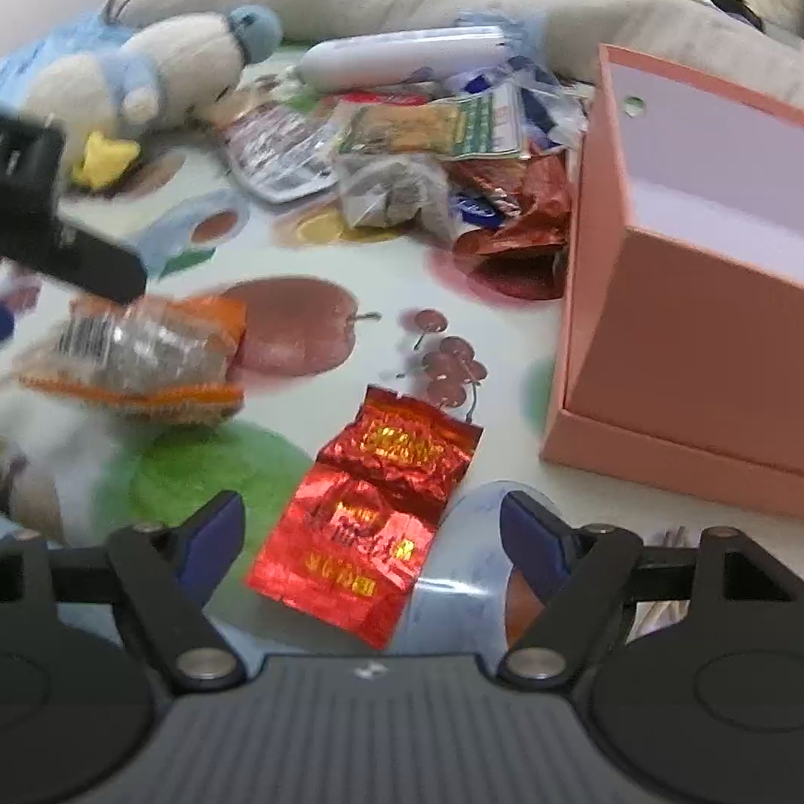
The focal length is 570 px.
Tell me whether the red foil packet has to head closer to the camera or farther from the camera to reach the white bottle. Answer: Farther
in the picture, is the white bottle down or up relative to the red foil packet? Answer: Up
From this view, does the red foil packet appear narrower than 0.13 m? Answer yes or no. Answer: Yes
